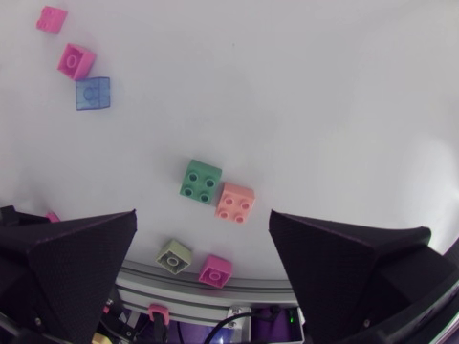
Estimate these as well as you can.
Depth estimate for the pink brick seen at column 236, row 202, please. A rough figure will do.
0.20 meters
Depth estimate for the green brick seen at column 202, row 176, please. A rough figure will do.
0.20 meters
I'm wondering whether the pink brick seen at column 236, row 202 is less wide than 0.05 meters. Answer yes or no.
yes
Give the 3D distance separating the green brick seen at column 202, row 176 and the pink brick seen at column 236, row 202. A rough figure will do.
0.04 meters
